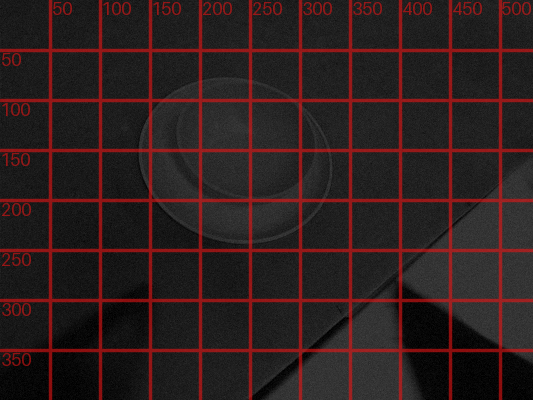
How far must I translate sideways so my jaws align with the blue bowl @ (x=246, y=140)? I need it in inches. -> Left: 1.2 in
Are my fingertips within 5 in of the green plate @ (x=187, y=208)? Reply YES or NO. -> NO
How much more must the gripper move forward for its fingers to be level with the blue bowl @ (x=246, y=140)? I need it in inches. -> 12.4 in
